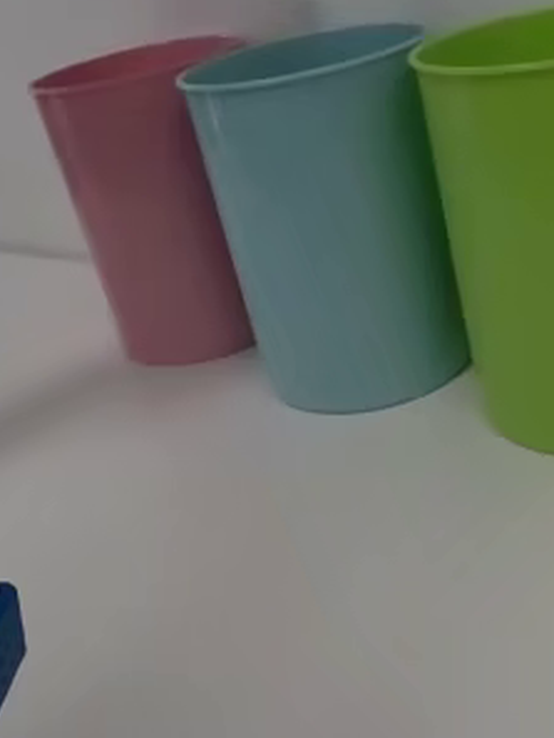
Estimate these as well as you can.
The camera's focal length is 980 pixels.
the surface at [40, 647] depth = 48 centimeters
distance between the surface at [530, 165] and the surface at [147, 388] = 36 centimeters
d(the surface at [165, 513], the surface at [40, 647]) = 11 centimeters
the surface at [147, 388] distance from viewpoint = 70 centimeters
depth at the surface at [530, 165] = 43 centimeters
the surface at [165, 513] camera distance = 56 centimeters
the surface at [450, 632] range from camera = 42 centimeters
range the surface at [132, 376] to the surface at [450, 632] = 37 centimeters
